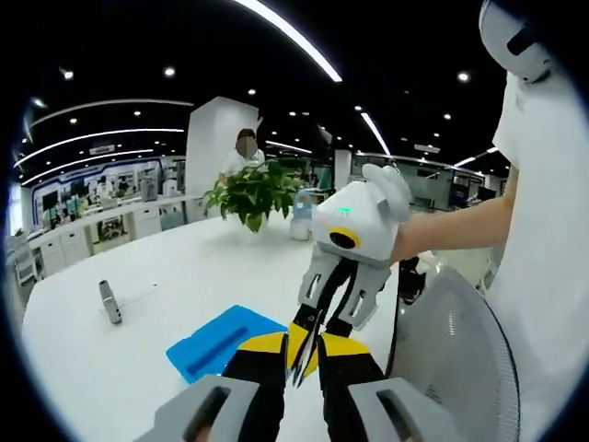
Work out how far the point at <379, 158> is from the camera's viewpoint. Give it in meters.
Answer: Somewhere near 4.80 m.
what depth is the point at <144, 219> at
Give it in meters.
Answer: Roughly 1.89 m from the viewpoint.
Nearer to camera: the point at <175, 182>, or the point at <422, 314>?
Answer: The point at <422, 314> is closest.
Compare the depth of the point at <157, 354> and the point at <220, 109>. Which is farther?
Answer: the point at <220, 109>
depth of the point at <198, 371>
Give it in meters.
Answer: About 0.21 m from the camera.
How far off is the point at <157, 354> from the point at <379, 158>? Give it in meters.
Answer: They're about 5.67 m apart.
